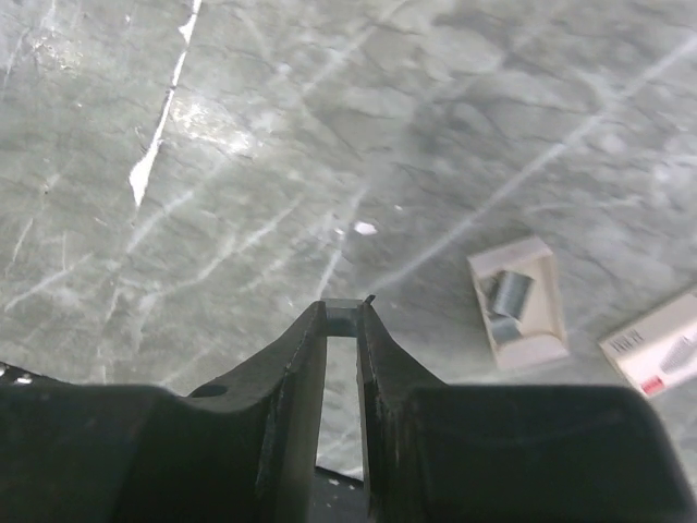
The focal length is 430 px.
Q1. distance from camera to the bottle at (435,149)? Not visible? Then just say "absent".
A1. absent

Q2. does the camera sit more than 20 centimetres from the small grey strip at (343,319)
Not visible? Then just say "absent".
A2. no

